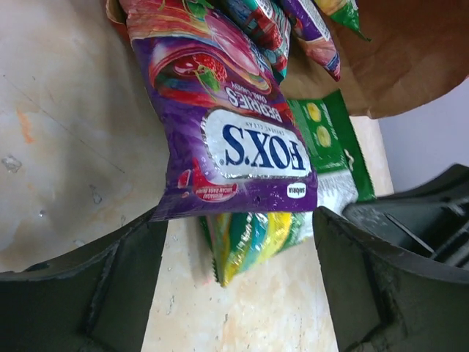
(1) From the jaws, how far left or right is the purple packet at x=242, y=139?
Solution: right: 0.1 cm
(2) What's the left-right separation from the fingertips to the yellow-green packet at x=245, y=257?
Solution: right: 0.4 cm
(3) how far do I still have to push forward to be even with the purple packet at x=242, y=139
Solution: approx. 2.0 cm
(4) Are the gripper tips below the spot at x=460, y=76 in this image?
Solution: yes
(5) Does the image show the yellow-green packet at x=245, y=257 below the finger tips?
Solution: yes
